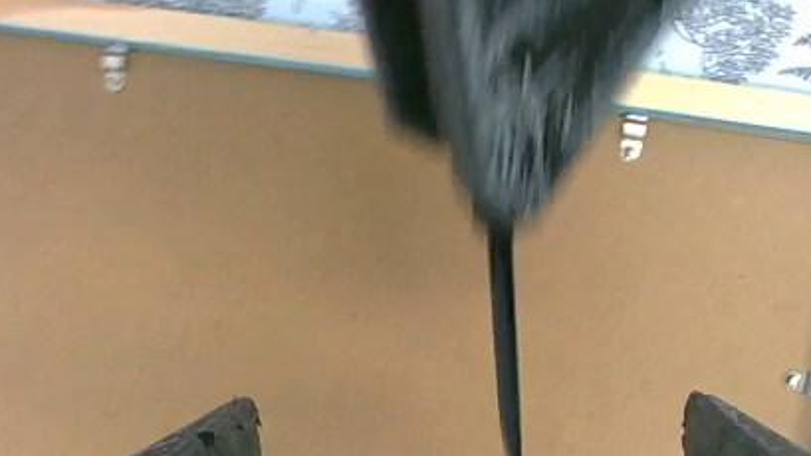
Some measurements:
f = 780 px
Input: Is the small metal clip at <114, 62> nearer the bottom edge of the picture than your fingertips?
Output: No.
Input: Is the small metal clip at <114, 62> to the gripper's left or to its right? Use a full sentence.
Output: To grasp the small metal clip at <114, 62>, the jaws have to slide left.
